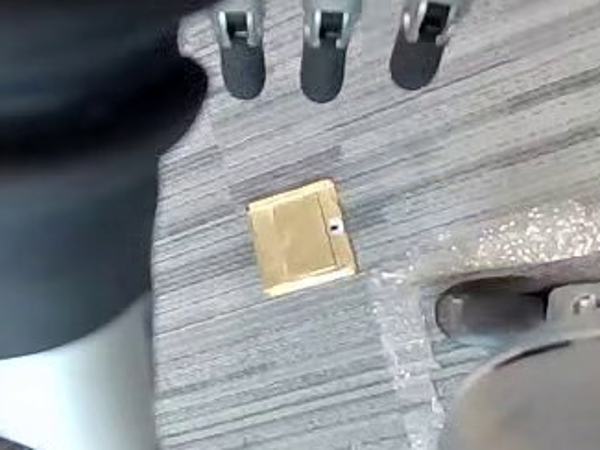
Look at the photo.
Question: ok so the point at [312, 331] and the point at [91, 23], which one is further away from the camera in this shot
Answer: the point at [312, 331]

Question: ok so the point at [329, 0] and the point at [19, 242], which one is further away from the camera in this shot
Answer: the point at [329, 0]

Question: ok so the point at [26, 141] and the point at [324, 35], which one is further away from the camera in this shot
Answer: the point at [324, 35]

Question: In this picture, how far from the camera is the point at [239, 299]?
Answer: 67 cm

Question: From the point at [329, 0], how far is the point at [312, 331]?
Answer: 53 cm

